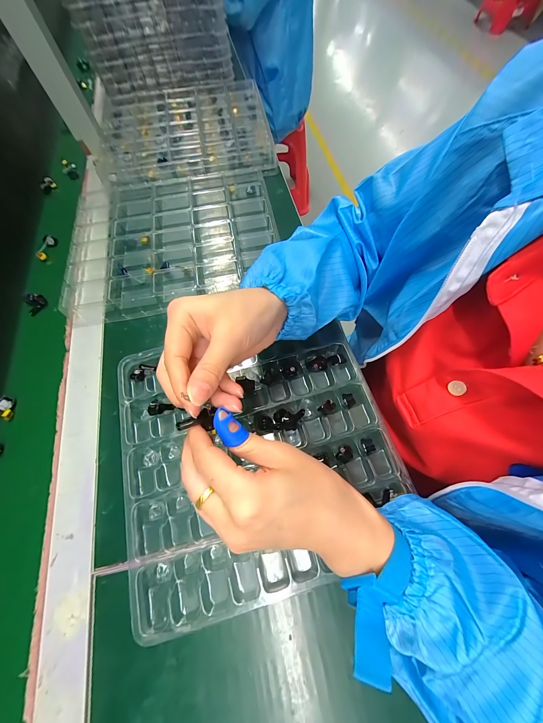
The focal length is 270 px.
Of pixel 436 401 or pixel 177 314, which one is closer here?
pixel 177 314

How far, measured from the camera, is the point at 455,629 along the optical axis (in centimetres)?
15.5

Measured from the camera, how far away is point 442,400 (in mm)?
210

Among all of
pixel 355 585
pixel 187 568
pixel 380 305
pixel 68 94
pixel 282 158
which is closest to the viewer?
pixel 355 585

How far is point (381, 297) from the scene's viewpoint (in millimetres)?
316

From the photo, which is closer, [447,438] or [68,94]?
[447,438]

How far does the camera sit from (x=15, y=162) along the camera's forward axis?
0.527 metres

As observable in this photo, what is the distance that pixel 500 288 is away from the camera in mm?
158

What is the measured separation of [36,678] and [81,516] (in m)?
0.112

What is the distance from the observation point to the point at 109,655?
220 millimetres

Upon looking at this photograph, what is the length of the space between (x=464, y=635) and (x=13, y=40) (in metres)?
0.733

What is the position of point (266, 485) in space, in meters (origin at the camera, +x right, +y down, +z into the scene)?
(-0.003, 0.071, 0.152)

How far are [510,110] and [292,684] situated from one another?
439 millimetres

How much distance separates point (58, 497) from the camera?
0.268 metres

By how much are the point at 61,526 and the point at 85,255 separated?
0.350 meters

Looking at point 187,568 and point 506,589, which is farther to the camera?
point 187,568

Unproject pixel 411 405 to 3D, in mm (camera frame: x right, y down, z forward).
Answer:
(122, 39, 234)

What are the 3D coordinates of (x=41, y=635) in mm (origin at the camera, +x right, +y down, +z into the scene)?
(-193, 231, 225)

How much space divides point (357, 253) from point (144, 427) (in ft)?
0.982

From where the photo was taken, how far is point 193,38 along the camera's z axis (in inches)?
21.23

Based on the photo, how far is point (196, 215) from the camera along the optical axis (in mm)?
418

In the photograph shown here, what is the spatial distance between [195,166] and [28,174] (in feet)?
1.259

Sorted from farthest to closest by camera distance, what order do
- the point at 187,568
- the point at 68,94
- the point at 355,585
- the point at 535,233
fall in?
the point at 68,94, the point at 187,568, the point at 355,585, the point at 535,233
